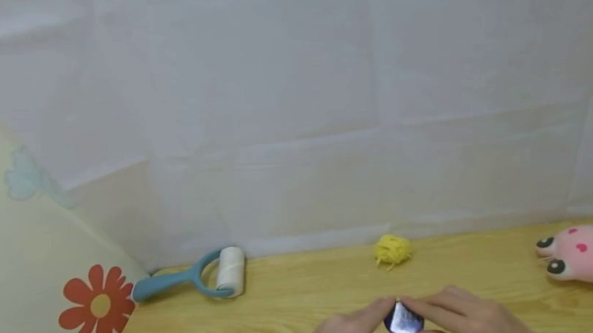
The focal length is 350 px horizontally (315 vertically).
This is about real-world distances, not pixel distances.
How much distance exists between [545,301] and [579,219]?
8.65 inches

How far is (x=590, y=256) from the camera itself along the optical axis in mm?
472

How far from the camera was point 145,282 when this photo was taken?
2.224 feet

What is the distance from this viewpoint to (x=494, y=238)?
2.035 feet

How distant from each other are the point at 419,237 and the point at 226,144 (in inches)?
15.81

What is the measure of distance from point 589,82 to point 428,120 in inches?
9.50

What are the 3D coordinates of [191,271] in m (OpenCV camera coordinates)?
(-0.193, 0.217, 0.668)

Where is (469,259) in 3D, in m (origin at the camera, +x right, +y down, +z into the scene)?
(0.311, 0.183, 0.592)

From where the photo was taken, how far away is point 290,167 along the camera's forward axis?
59.0cm

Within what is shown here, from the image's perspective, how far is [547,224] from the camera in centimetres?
62.2

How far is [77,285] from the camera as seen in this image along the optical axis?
56.7 centimetres

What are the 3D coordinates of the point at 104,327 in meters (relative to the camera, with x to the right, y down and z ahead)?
(-0.315, 0.293, 0.599)

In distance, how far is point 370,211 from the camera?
24.83 inches

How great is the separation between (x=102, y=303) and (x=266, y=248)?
0.285 m

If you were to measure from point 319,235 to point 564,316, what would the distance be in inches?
16.48

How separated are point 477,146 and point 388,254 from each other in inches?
9.91

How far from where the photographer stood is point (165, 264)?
738mm

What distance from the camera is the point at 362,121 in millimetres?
538
